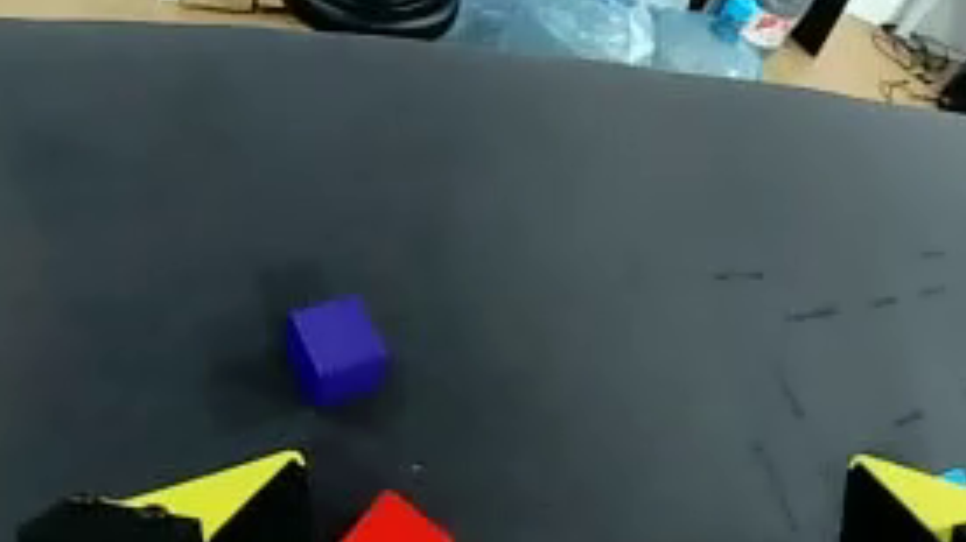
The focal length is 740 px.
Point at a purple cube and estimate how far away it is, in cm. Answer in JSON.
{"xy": [341, 358], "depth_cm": 26.2}
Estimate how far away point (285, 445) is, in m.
0.256
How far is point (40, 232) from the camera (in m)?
0.259
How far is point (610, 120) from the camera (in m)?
0.473
